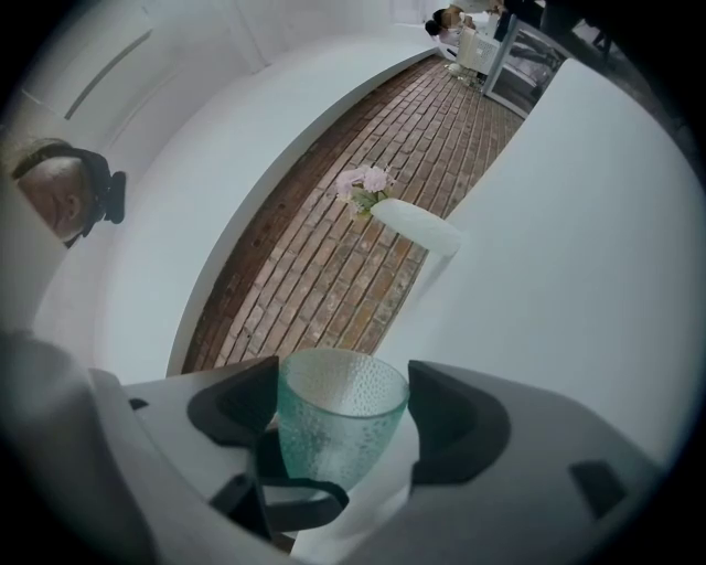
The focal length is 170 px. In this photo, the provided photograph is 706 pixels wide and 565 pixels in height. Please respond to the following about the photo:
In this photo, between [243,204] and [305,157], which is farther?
[305,157]

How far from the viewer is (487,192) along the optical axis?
0.819 ft

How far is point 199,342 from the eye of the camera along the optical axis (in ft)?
1.988

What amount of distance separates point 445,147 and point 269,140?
32.52 inches

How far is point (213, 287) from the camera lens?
0.634 m

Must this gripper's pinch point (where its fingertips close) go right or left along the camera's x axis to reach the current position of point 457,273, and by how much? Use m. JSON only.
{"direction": "right", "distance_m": 0.200}

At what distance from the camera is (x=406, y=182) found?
60.4 cm

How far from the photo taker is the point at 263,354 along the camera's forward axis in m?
0.569

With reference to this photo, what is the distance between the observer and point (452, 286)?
25.0 centimetres

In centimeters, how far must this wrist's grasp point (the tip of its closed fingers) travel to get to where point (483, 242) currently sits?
26.4

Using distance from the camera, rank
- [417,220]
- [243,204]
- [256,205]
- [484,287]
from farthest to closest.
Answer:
[256,205], [243,204], [417,220], [484,287]

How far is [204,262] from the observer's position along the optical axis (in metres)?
0.499

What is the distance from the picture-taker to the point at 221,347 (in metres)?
0.593

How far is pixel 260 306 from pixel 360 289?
38.4 centimetres

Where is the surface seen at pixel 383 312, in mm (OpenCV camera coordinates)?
(126, 103, 545)

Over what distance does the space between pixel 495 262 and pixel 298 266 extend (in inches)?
22.49

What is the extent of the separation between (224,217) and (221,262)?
0.174 m

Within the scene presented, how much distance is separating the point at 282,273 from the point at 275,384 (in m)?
0.581

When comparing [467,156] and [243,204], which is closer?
[243,204]

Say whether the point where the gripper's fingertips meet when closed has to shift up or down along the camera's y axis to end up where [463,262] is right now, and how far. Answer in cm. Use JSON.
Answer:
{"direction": "up", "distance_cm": 8.8}

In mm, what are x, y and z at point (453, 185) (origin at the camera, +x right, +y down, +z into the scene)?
(462, -412, 579)

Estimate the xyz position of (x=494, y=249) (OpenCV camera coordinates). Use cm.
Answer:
(19.1, -4.2, 17.0)

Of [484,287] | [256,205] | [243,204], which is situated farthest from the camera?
[256,205]

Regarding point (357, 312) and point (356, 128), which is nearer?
point (357, 312)

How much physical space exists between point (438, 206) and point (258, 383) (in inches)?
28.97

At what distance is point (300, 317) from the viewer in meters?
0.575

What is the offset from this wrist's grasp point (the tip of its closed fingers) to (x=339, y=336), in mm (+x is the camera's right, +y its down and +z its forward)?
(-16, 130, 444)
